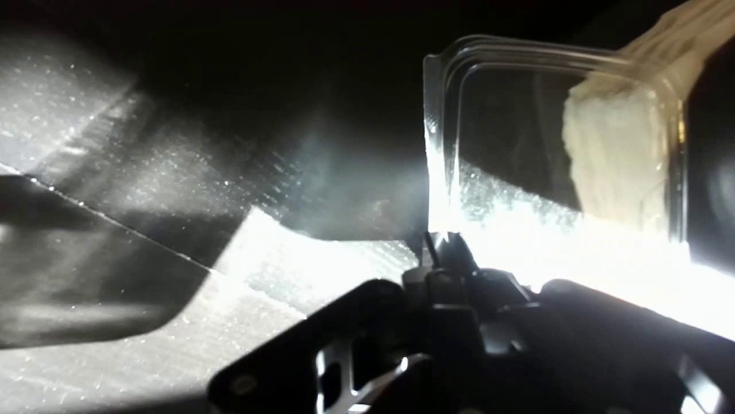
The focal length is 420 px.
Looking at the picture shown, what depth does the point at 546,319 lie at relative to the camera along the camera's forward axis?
9.8cm

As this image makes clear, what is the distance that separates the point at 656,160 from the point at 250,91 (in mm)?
229

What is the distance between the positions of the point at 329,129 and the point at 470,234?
0.102 metres

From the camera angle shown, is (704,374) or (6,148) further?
(6,148)

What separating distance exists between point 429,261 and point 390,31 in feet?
0.455

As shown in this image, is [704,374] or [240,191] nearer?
[704,374]

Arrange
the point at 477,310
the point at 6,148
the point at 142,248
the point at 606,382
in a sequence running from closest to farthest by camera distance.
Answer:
1. the point at 606,382
2. the point at 477,310
3. the point at 6,148
4. the point at 142,248

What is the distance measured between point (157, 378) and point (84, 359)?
36 millimetres

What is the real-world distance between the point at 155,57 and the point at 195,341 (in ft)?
0.472

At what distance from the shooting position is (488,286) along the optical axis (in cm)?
12.3

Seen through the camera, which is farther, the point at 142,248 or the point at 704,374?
the point at 142,248

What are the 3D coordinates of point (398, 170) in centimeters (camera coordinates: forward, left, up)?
(25.2, -1.7, 2.3)

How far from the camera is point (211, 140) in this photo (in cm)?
20.3

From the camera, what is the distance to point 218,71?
19.6 centimetres

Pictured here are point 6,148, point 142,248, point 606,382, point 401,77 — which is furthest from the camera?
point 401,77

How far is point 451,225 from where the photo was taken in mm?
244

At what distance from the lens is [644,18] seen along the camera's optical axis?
29.7 centimetres

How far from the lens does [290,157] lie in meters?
0.222

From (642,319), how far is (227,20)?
19.5 cm

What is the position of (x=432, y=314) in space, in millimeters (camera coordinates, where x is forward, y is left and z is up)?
(102, -15, -25)

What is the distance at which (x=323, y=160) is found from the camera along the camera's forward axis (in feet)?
0.756

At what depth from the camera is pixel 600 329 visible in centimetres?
10.7

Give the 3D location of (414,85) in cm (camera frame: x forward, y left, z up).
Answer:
(24.1, -2.6, 7.1)
